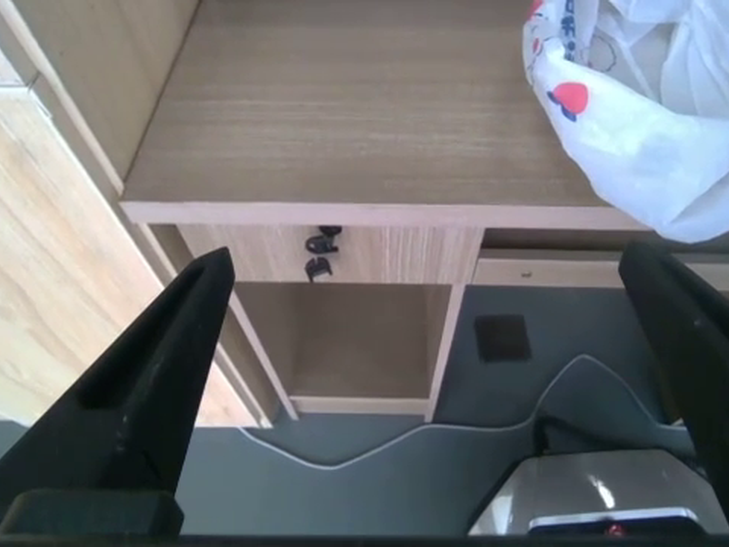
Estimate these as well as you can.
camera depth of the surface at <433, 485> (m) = 0.945
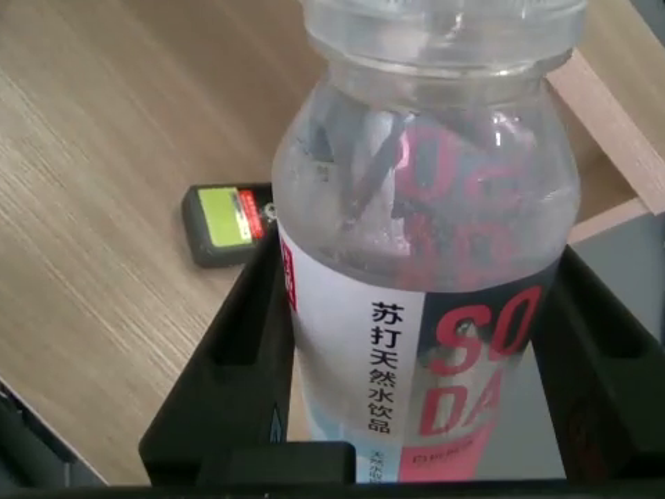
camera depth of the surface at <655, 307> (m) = 1.969
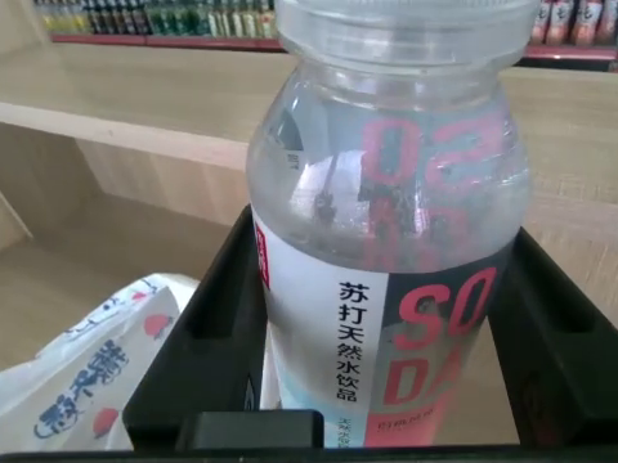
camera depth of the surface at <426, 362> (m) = 0.095
